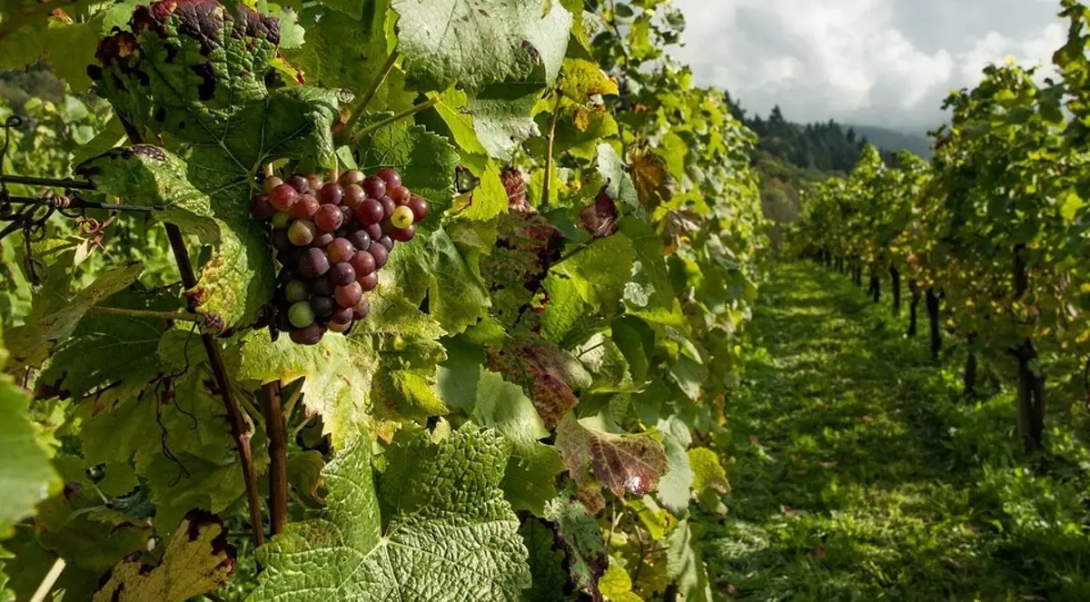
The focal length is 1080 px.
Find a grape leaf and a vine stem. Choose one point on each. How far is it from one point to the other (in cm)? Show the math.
Grape leaf: pixel (349, 361), depth ≈ 64.3 cm
Vine stem: pixel (216, 370), depth ≈ 67.2 cm
Offset in the image plane ≈ 8.9 cm
Depth offset = 67.2 − 64.3 = 2.9 cm
Straight-line distance = √(offset in the image plane² + depth offset²) = √(8.9² + 2.9²) = 9.4 cm
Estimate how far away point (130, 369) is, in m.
0.760
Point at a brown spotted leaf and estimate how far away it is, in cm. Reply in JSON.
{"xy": [611, 458], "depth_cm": 94.1}
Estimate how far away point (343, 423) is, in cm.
62.6
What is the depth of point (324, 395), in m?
0.620
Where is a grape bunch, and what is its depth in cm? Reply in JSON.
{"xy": [332, 244], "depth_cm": 55.1}
